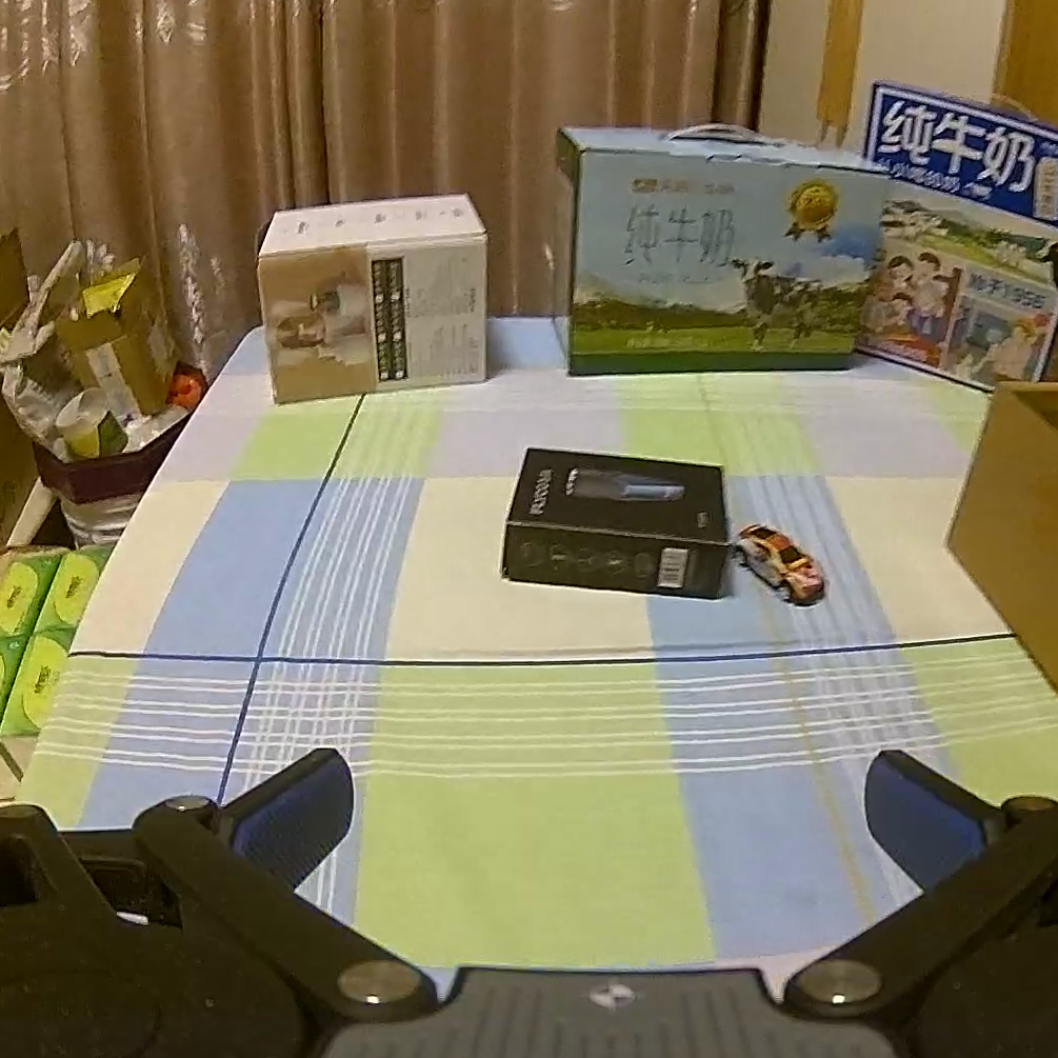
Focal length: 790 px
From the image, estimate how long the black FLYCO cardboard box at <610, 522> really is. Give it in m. 0.123 m
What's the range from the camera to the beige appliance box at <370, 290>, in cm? 56.5 cm
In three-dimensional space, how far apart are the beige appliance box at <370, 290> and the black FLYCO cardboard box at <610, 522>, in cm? 29.4 cm
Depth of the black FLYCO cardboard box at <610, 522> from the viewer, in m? 0.440 m
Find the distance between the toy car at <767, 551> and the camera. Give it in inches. 18.5 in
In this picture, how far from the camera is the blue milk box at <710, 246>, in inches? 24.0 in
